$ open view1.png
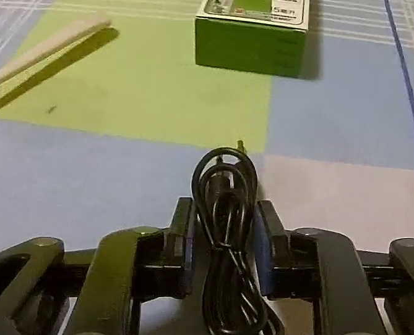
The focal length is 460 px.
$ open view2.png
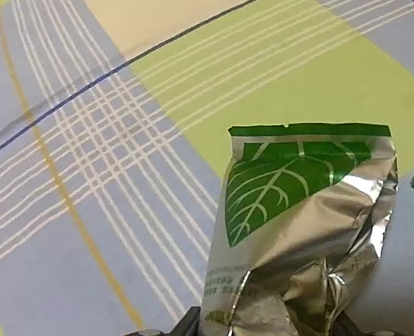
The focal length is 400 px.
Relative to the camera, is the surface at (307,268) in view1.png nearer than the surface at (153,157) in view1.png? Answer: Yes
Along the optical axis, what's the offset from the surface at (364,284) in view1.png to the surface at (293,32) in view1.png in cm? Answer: The surface at (293,32) in view1.png is farther by 13.7 cm.
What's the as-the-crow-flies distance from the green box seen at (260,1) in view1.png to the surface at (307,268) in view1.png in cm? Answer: My estimate is 17.0 cm.
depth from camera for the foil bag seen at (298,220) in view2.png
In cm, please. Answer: Close to 12.5 cm.
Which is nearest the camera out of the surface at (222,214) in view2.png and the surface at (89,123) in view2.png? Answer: The surface at (222,214) in view2.png.
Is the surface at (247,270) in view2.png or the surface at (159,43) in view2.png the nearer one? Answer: It's the surface at (247,270) in view2.png.
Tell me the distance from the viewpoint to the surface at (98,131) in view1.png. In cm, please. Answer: About 21.1 cm.
